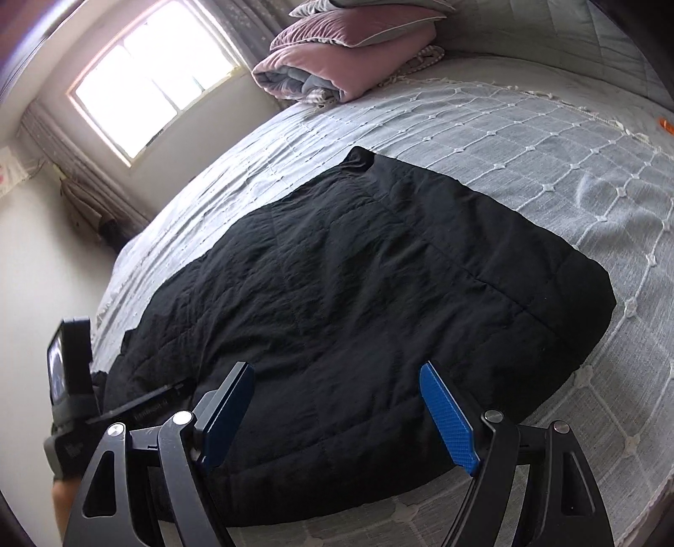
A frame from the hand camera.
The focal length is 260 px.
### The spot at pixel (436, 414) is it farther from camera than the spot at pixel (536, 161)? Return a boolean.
false

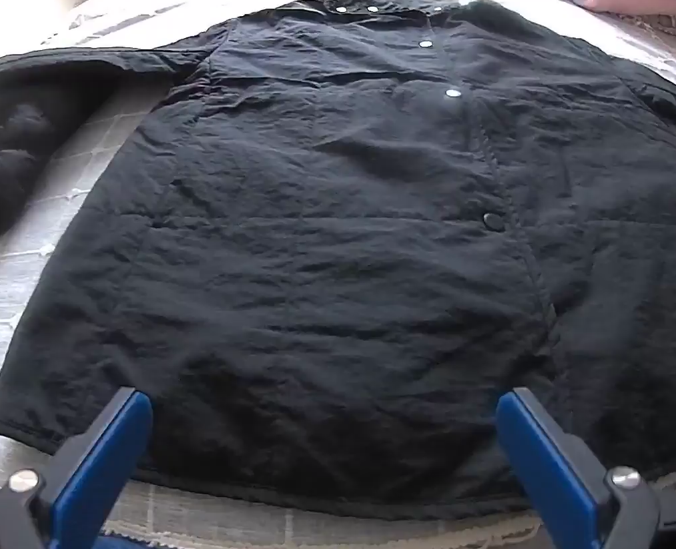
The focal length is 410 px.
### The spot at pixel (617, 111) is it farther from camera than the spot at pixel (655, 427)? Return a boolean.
true

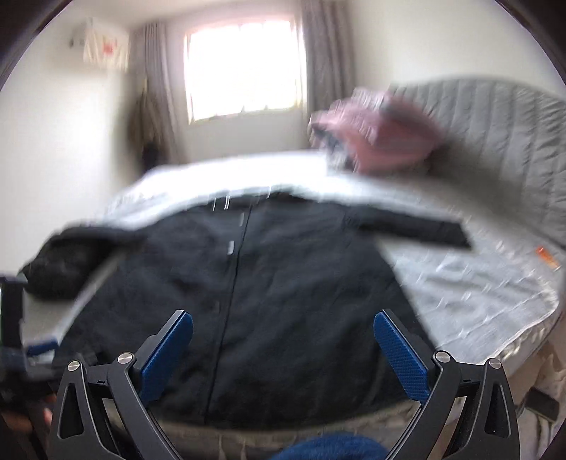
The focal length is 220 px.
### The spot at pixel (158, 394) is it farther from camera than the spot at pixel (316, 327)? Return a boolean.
false

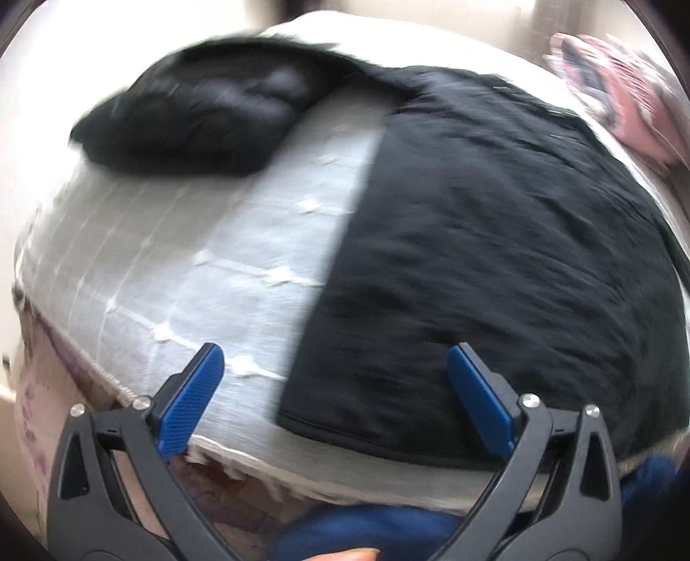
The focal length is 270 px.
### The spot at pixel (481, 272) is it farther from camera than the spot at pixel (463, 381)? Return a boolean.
true

